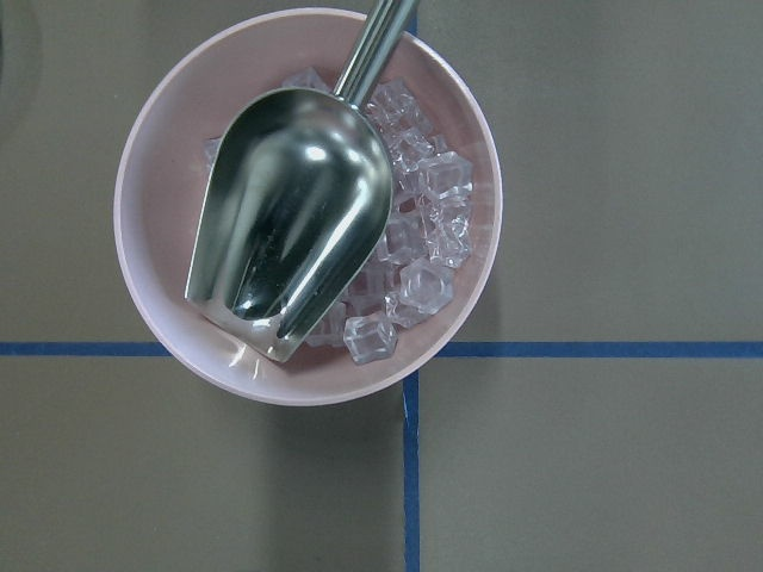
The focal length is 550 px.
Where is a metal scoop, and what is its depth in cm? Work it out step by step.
Pixel: (298, 201)
Endpoints: (218, 152), (391, 191)
Span in pixels = sqrt((391 - 218)**2 + (191 - 152)**2) = 177 px
Physical span ~ 9.3 cm
Distance = focal length * physical span / span in pixels = 550 * 9.3 / 177 = 28.9 cm
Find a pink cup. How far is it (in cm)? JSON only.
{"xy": [247, 60], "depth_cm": 30.6}
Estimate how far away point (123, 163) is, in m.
0.292
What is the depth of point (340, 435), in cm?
36.9
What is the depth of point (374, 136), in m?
0.271
